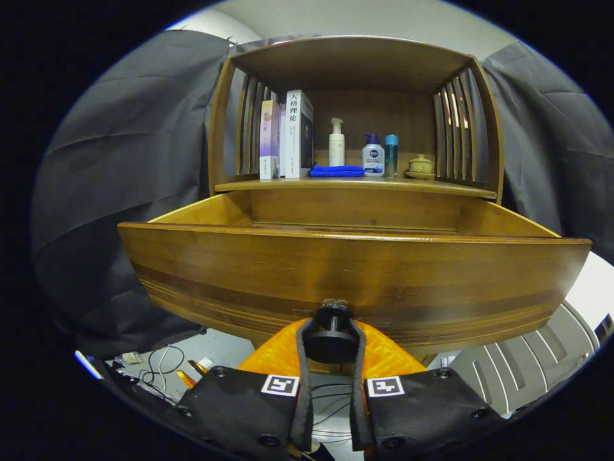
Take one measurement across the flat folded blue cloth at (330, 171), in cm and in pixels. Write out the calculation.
Real size ≈ 13.4 cm
Endpoints: (309, 171), (365, 171)
Apparent size = 365 − 309 = 56 px
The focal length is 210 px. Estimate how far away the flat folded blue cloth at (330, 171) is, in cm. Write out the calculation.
Depth = focal length × real size / apparent size = 210 × 13.4 / 56 = 50.2 cm
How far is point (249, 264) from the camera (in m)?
0.148
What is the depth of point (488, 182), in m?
0.307
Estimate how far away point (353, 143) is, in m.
0.591
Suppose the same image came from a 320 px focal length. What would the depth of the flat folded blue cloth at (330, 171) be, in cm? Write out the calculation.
Depth = focal length × real size / apparent size = 320 × 13.4 / 56 = 76.6 cm
